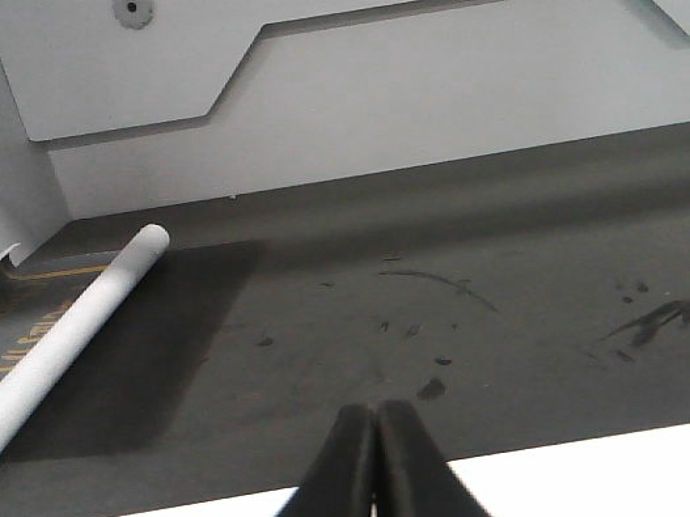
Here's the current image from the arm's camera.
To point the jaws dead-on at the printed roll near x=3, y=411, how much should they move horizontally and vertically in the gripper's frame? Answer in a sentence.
Aligning the claw with the printed roll near x=3, y=411 in the tool frame takes 25.1 centimetres left and 17.8 centimetres down.

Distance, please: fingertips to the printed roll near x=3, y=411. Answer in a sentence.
The distance from the fingertips to the printed roll near x=3, y=411 is 42.3 centimetres.

